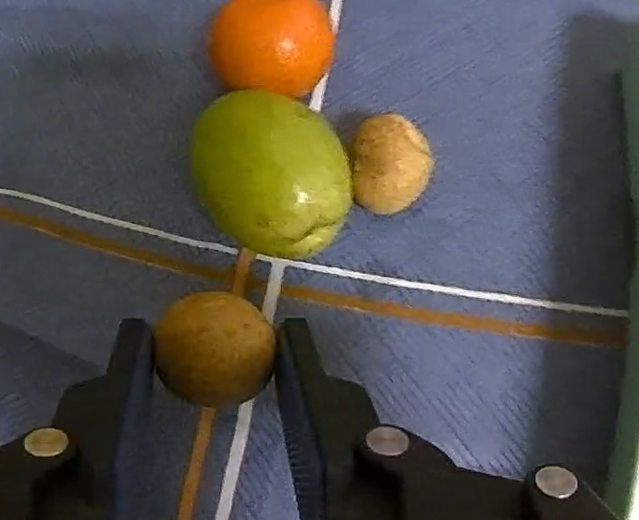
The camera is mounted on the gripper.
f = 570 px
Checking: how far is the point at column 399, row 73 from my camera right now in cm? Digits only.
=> 17
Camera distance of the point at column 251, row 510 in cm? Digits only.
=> 13
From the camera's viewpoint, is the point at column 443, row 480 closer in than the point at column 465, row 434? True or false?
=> true
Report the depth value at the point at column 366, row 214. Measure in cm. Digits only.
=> 16
